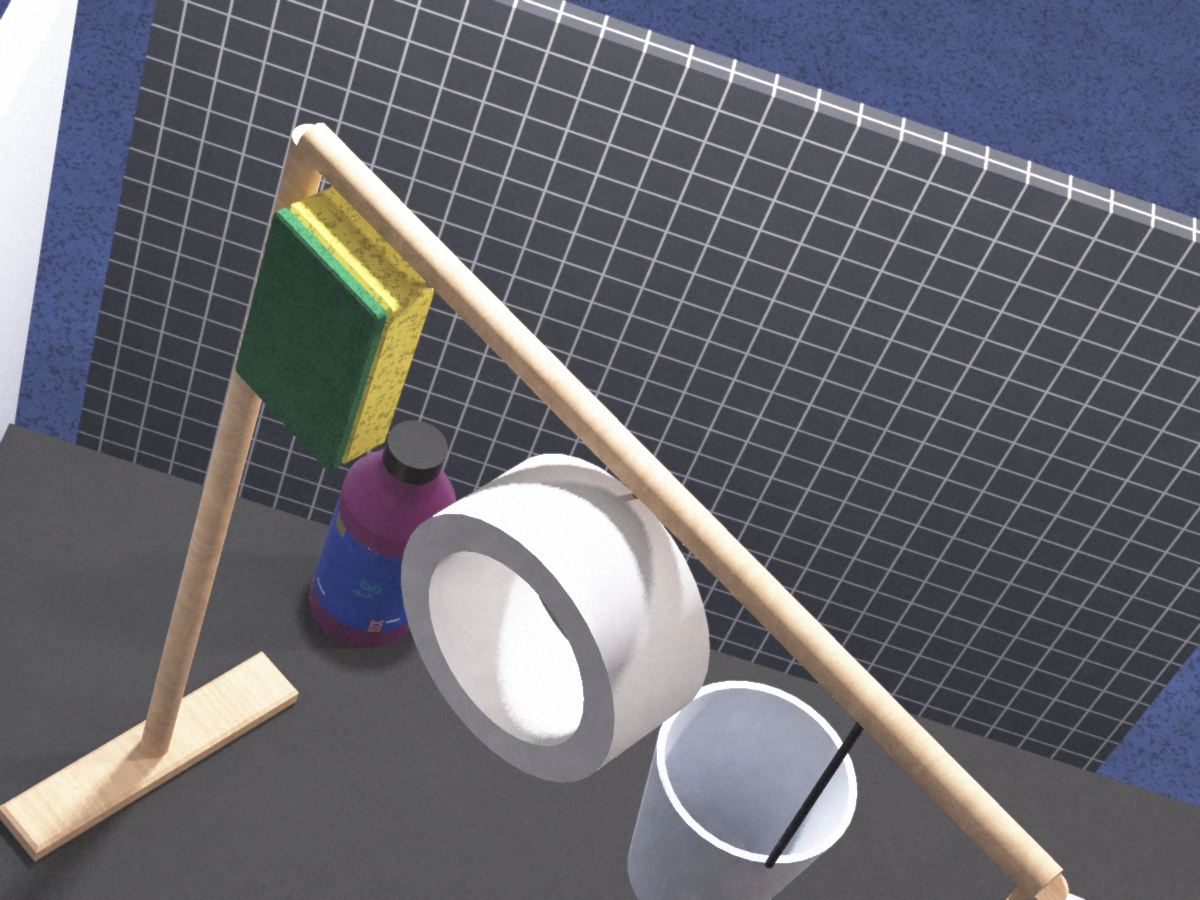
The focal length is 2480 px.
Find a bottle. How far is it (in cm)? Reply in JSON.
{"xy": [378, 535], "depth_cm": 122.5}
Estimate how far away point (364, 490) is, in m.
1.225
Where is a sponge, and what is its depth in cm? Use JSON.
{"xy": [332, 328], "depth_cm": 89.1}
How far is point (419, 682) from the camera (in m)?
1.293
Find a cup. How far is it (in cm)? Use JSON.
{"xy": [737, 796], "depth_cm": 96.9}
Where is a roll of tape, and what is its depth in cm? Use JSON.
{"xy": [591, 593], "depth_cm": 82.2}
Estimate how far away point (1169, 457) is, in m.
1.578
